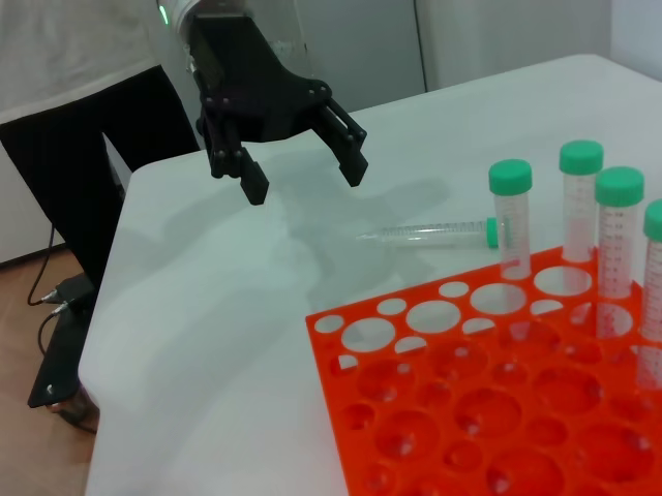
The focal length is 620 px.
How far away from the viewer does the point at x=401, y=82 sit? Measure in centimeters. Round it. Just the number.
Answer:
211
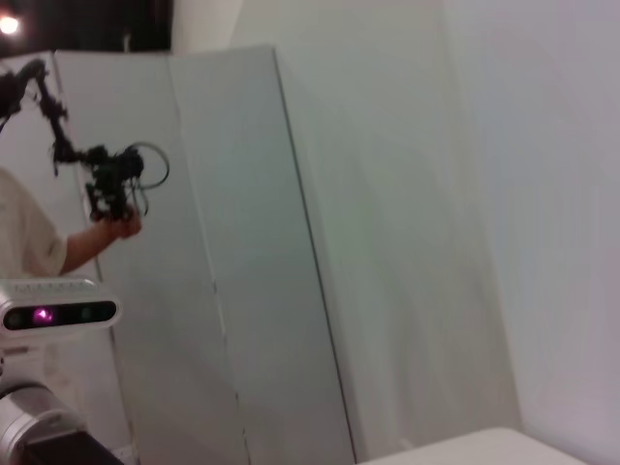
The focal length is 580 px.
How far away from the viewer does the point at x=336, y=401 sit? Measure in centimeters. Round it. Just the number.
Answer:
166
